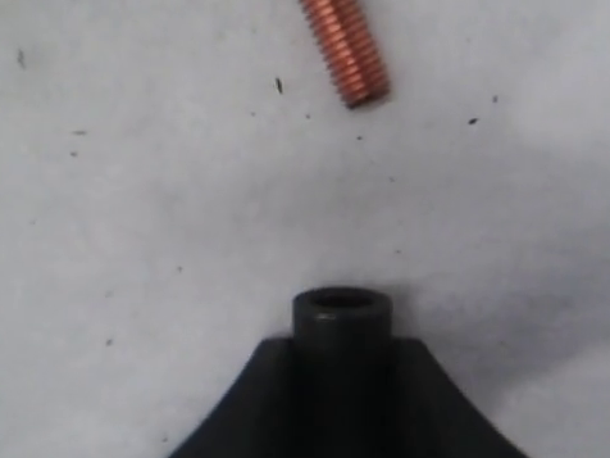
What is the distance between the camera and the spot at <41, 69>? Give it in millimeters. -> 111mm.
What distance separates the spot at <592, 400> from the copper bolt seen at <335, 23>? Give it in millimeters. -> 88mm.
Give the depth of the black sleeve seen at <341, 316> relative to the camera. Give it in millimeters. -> 103mm.
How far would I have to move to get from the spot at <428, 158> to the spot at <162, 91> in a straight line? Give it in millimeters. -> 49mm.
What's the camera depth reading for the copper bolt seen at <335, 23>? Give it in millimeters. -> 103mm.
